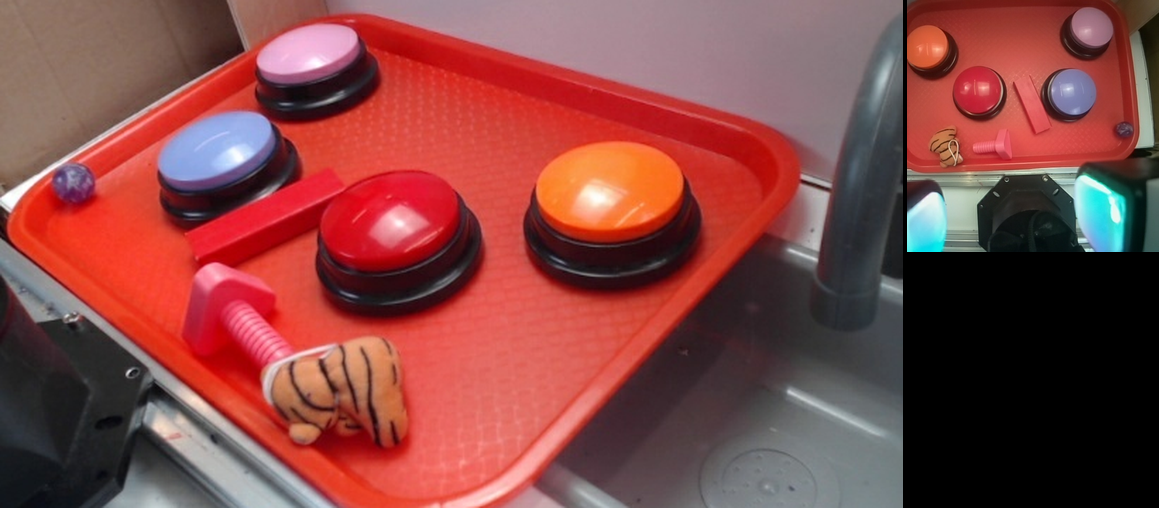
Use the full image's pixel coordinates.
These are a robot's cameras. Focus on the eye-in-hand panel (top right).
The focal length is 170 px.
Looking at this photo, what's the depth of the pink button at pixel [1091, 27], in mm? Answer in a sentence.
From where the picture was taken, the pink button at pixel [1091, 27] is about 279 mm away.

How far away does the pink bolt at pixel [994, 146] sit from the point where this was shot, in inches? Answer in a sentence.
The pink bolt at pixel [994, 146] sits 10 in from the camera.

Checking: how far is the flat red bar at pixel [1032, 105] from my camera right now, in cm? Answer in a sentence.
The depth of the flat red bar at pixel [1032, 105] is 28 cm.

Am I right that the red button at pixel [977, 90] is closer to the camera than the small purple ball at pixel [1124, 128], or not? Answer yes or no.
yes

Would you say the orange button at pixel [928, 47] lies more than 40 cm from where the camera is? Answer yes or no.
no

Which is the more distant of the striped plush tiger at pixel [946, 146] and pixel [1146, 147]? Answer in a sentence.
Between the striped plush tiger at pixel [946, 146] and pixel [1146, 147], the one lying at greater depth is pixel [1146, 147].

